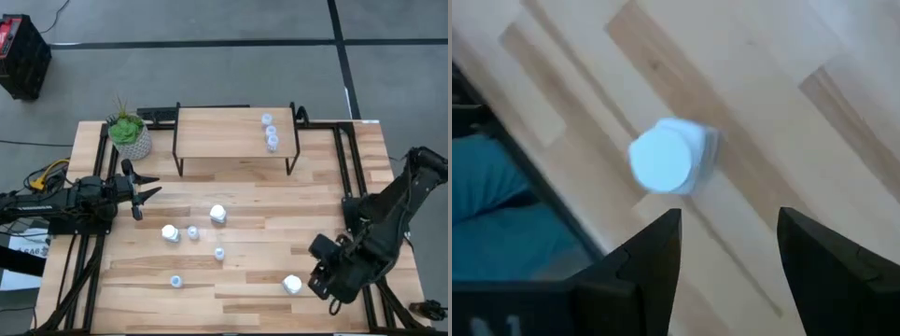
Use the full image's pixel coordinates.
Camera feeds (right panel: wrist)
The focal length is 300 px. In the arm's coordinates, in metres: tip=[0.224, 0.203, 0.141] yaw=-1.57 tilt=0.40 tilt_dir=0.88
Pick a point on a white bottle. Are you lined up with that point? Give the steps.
White bottle: at (668, 158)
Where the gripper would land: (768, 174)
Gap right in the image ≈ -0.049 m
Gap up in the image ≈ 0.018 m
Image right, in the arm's axes = (cos(yaw), sin(yaw)) = (cos(-1.57), sin(-1.57)) = (0.001, -1.000)
Image up, in the arm's axes = (-sin(yaw), cos(yaw)) = (1.000, 0.001)
Move = gap right × image right + gap up × image up = -0.049 × (0.001, -1.000) + 0.018 × (1.000, 0.001) = (0.018, 0.049) m
Goal = tip + move = (0.224, 0.203) + (0.018, 0.049) = (0.242, 0.252) m
Length of the move = √(0.018² + 0.049²) = 0.052 m
Lined up (within 0.02 m)? 0.052 ≥ 0.02, so no
